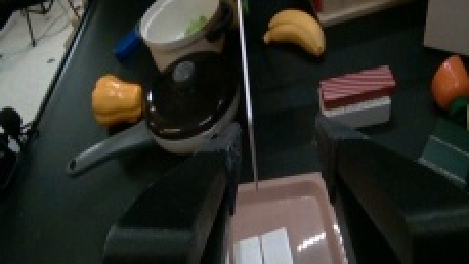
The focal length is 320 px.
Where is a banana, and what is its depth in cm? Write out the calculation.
Position in the image: (287, 25)
Opposite edges: (270, 22), (325, 38)
Size in the image = √((325 - 270)² + (38 - 22)²) = 57 px
Actual size ≈ 8.3 cm
Distance from the camera = focal length × actual size / size in the image = 320 × 8.3 / 57 = 46.6 cm
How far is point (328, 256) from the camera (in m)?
0.269
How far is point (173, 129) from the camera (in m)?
0.347
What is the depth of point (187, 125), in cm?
34.5
